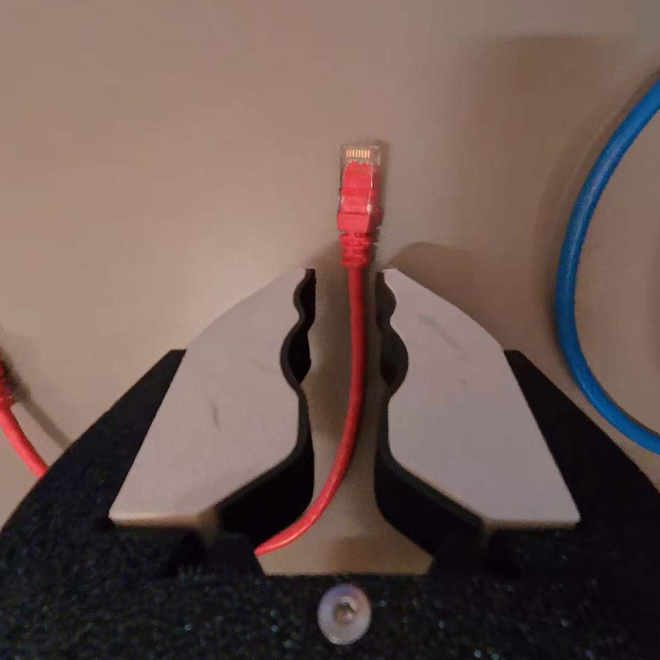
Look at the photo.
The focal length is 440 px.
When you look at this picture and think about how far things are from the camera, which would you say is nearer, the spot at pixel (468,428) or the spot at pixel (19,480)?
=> the spot at pixel (468,428)
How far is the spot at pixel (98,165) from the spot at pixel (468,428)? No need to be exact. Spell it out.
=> sixteen centimetres
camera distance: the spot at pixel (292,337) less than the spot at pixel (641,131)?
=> yep
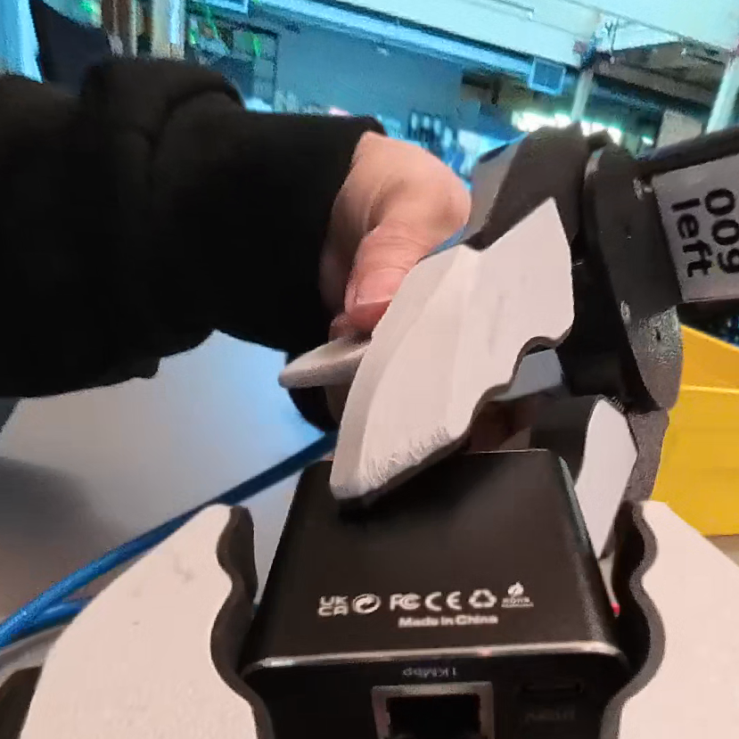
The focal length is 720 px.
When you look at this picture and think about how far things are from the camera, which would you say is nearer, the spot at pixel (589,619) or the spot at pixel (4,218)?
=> the spot at pixel (589,619)
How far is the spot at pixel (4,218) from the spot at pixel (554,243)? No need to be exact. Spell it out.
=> nineteen centimetres
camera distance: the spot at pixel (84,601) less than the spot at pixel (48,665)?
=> nope
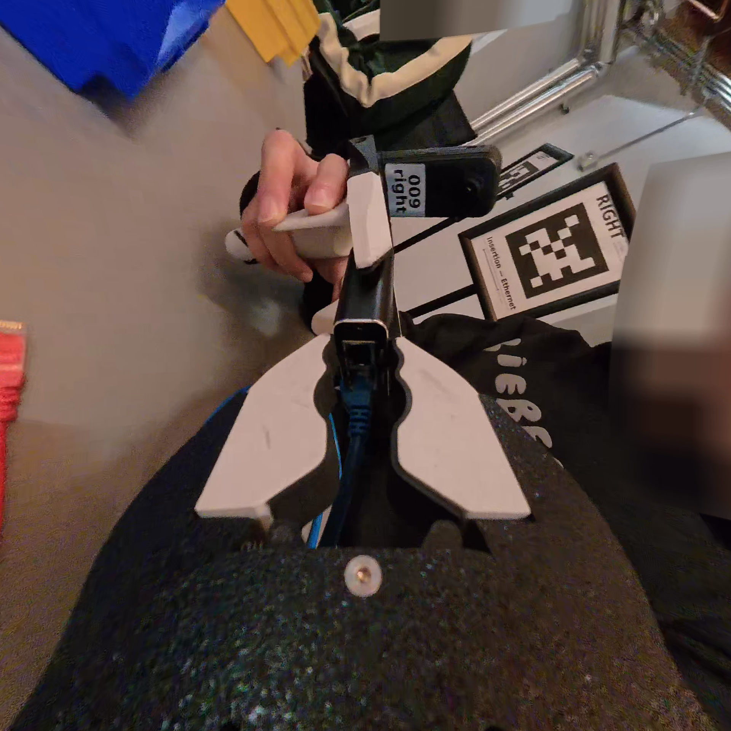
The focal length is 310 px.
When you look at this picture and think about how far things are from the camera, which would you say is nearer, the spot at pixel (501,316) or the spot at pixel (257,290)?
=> the spot at pixel (257,290)
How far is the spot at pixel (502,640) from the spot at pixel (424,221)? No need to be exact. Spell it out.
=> three hundred sixty-nine centimetres
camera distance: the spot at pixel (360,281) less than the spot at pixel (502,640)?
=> nope
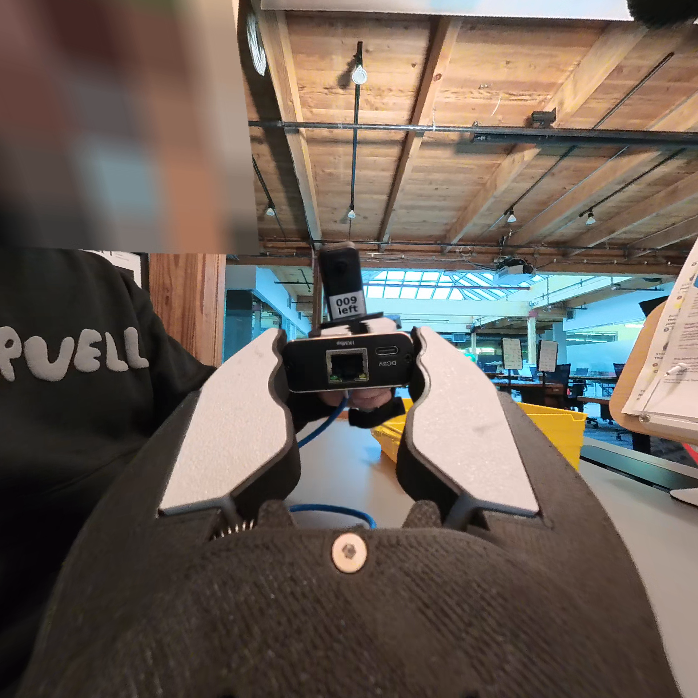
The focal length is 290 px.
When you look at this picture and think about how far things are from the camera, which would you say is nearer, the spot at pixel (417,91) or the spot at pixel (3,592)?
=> the spot at pixel (3,592)
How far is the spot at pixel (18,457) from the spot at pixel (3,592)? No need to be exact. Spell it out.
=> eight centimetres
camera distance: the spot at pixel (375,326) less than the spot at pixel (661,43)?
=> yep
